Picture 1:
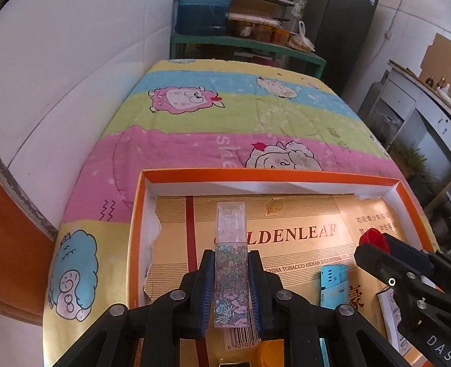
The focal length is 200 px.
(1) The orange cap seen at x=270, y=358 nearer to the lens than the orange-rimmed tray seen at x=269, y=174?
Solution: yes
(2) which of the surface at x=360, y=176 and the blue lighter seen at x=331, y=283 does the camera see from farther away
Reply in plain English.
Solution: The surface at x=360, y=176 is the farther one.
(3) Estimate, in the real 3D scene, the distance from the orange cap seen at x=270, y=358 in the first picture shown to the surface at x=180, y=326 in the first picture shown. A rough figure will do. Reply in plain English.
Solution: ~71 mm
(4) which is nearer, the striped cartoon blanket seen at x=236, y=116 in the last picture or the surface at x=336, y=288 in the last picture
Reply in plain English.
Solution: The surface at x=336, y=288 in the last picture.
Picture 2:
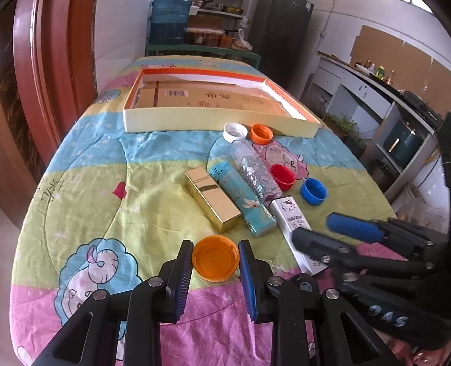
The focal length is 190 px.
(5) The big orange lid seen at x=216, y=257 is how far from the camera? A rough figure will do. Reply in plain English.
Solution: I'd say 114 mm.
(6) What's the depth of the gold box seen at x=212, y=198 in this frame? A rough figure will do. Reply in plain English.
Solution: Somewhere near 150 mm.
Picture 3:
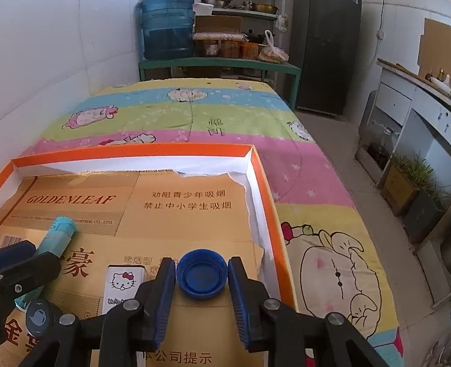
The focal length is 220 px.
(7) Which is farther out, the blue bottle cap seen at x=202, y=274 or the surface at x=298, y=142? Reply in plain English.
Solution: I think the surface at x=298, y=142.
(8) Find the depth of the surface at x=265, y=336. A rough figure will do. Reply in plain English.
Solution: I'd estimate 63 mm.
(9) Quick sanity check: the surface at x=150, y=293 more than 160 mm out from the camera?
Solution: no
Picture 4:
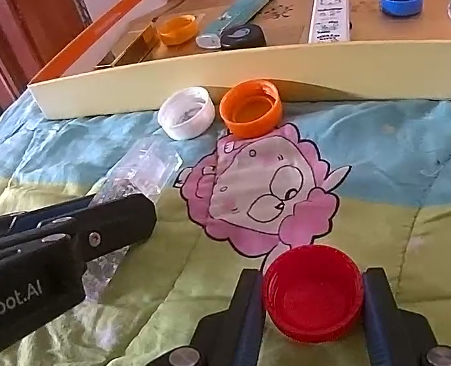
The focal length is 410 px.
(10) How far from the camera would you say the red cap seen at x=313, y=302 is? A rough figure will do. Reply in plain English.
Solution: Roughly 114 mm.
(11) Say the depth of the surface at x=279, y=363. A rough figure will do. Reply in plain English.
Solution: Roughly 117 mm from the viewpoint.
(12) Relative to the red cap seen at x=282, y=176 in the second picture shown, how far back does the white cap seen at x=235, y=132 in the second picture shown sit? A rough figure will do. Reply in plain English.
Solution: 42 mm behind.
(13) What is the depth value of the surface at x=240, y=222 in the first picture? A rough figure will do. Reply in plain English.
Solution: 129 mm from the camera.
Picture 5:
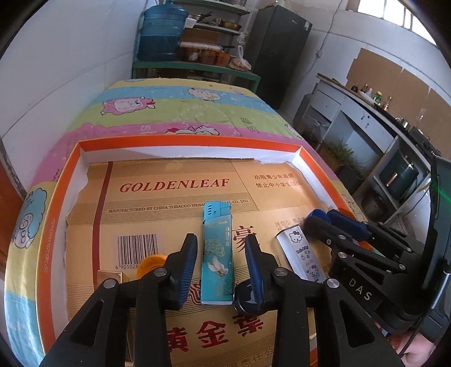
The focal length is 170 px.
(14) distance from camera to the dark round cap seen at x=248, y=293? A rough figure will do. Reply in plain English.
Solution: 106 mm or so.
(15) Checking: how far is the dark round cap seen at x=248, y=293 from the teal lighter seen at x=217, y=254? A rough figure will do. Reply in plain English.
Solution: Straight line: 37 mm.
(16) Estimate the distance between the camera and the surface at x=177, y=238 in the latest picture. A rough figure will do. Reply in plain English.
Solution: About 129 mm.
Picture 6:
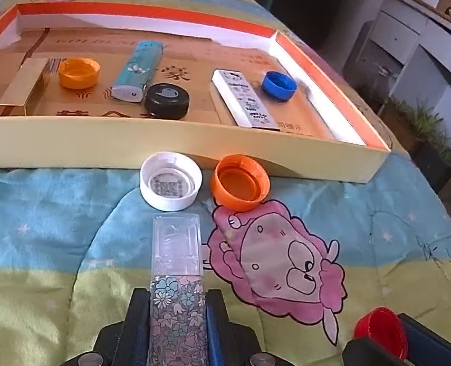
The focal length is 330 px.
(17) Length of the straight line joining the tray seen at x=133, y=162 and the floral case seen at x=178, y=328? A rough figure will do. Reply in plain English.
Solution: Straight line: 94 mm.
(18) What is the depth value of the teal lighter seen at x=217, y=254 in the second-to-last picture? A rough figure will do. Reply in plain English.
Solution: Looks like 119 mm.
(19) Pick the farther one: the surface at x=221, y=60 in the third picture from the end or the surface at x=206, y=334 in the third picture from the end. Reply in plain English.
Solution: Probably the surface at x=221, y=60 in the third picture from the end.
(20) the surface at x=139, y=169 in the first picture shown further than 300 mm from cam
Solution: no
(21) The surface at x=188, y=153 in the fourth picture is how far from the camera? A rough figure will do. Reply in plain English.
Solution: Maybe 206 mm.
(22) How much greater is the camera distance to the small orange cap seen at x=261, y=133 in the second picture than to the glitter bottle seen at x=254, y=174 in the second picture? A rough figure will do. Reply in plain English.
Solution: The small orange cap seen at x=261, y=133 in the second picture is farther by 82 mm.
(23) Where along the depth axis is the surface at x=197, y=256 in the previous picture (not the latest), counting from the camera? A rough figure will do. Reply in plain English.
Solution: About 124 mm from the camera.
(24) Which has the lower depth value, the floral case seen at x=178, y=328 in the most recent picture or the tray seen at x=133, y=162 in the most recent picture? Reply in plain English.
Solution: The nearer one is the floral case.
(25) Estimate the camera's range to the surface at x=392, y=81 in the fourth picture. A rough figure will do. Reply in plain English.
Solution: Roughly 180 mm from the viewpoint.
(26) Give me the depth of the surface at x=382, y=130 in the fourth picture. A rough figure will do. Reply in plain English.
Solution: Close to 174 mm.
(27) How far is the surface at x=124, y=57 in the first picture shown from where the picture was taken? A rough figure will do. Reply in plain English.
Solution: It's roughly 285 mm from the lens.
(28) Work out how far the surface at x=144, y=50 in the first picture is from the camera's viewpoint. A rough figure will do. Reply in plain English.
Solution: Around 399 mm.
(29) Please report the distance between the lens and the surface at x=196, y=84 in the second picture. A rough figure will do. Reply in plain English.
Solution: Maybe 372 mm.
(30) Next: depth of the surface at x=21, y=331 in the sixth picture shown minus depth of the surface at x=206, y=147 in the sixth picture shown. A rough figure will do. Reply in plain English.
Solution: Around -78 mm, I think.
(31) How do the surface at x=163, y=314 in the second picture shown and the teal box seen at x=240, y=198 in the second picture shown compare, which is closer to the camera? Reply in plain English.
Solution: Looks like the surface at x=163, y=314 in the second picture shown.
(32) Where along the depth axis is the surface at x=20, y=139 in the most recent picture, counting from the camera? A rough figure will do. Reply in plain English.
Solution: 137 mm, roughly.
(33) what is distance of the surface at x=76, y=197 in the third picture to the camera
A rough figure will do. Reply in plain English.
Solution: Maybe 174 mm.
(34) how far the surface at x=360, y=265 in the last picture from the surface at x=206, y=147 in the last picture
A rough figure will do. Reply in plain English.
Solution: It comes to 111 mm.
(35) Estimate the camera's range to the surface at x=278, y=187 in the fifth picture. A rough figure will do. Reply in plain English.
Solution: Looks like 209 mm.
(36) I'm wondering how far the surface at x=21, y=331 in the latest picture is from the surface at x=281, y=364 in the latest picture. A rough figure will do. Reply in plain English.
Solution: They're about 94 mm apart.
